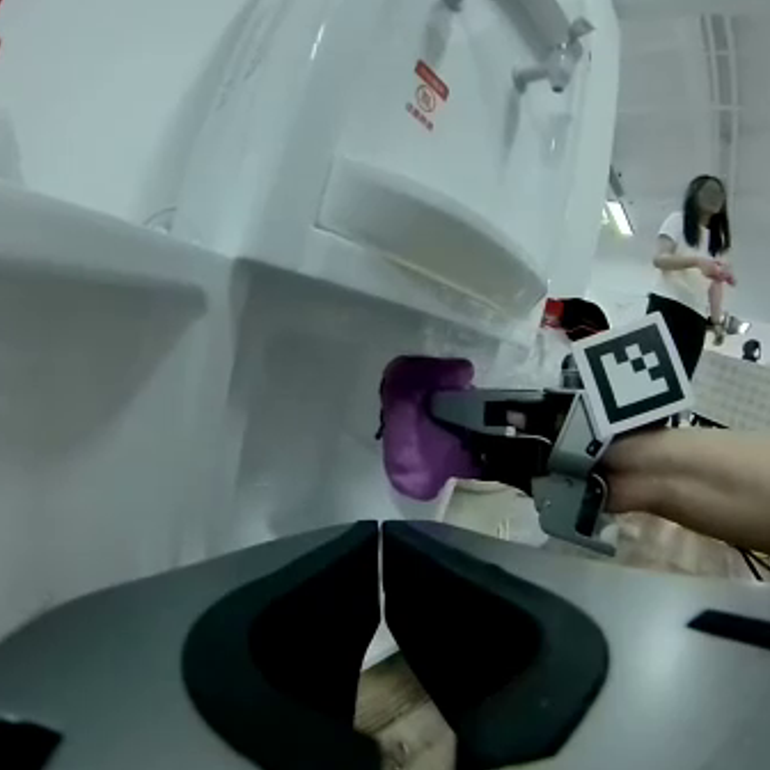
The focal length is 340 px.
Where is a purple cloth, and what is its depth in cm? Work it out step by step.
Position in the image: (425, 452)
Opposite edges: (427, 357), (433, 497)
Span in pixels = sqrt((433 - 427)^2 + (497 - 357)^2) = 140 px
Physical span: about 11.9 cm
Distance from the camera = focal length * physical span / span in pixels = 340 * 11.9 / 140 = 28.9 cm
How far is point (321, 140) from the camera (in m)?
0.139
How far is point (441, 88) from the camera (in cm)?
20.3
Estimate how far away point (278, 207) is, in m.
0.137
